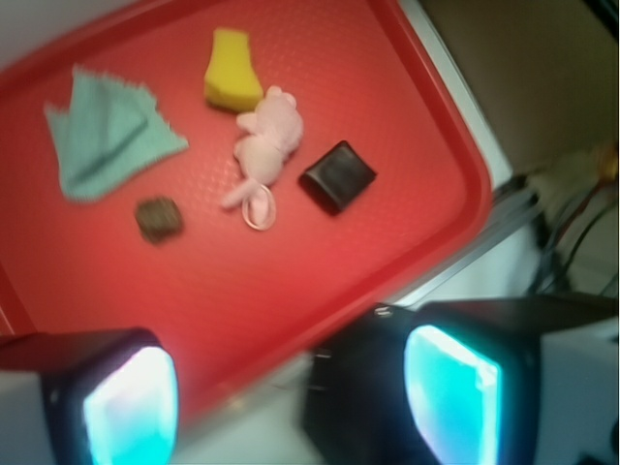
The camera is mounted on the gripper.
### How far does the surface at (371, 304) lie from the point of view of this shot? Roughly is fine. Say it as you would aloud.
ten inches

### distance from the surface at (212, 339) to the surface at (79, 56)? Roughly is fine. Say it as you would aloud.
ten inches

### For this image, determine the depth of the surface at (268, 228). Roughly is fine. Say it as you would aloud.
ten inches

### Guess how far the surface at (212, 339) is from the lens. Roughly is fine. Say it as you would aloud.
ten inches

### Estimate how far from the lens the surface at (416, 73) is. Roughly is fine. Say it as you would aloud.
eleven inches

